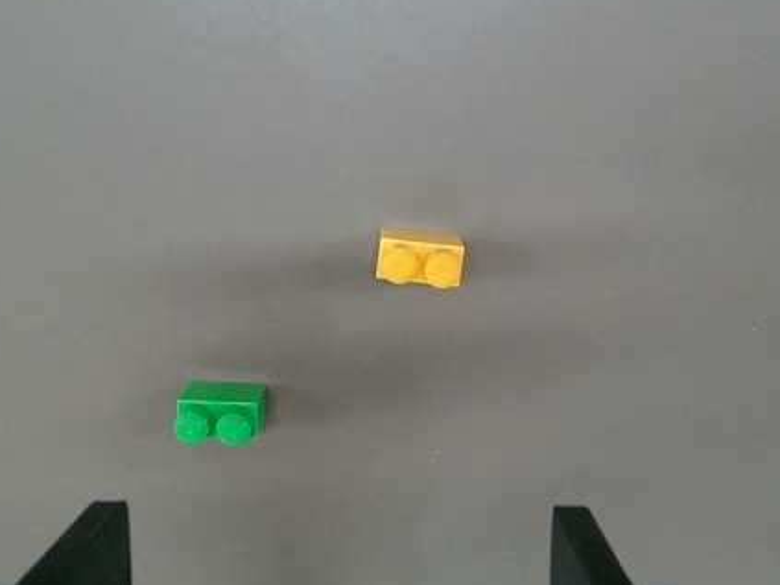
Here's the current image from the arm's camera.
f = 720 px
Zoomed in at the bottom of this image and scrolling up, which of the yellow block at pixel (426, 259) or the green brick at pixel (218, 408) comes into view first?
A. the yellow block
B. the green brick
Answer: B. the green brick
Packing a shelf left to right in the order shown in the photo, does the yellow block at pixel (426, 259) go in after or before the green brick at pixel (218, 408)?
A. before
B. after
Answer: B. after
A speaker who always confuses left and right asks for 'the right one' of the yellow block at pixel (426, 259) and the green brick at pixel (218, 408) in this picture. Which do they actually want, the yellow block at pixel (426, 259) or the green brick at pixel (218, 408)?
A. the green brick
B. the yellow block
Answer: A. the green brick
